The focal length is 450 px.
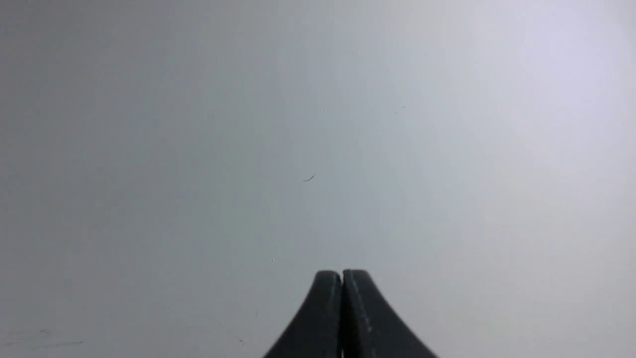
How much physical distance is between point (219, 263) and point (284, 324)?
161 mm

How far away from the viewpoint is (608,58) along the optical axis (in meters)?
0.790

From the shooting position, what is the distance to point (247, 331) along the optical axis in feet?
2.718

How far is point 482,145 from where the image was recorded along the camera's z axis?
77.7 centimetres

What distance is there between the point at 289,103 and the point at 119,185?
13.79 inches

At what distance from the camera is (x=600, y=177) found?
29.64 inches

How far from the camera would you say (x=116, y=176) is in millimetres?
836

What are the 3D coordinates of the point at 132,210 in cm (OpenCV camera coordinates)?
(-35.8, 4.3, 83.4)

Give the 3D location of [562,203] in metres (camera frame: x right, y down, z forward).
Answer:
(0.388, 0.026, 0.748)

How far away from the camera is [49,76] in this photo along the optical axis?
2.789ft

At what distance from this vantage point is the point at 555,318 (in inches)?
28.53

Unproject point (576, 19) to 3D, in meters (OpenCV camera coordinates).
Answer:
(0.441, -0.297, 0.801)

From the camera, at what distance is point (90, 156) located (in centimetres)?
83.9

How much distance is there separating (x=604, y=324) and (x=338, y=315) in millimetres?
779

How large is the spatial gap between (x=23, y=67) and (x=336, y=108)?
599 millimetres

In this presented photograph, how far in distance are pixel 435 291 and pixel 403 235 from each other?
0.106m

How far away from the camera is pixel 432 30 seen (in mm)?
805

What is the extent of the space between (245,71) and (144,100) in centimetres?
19.6
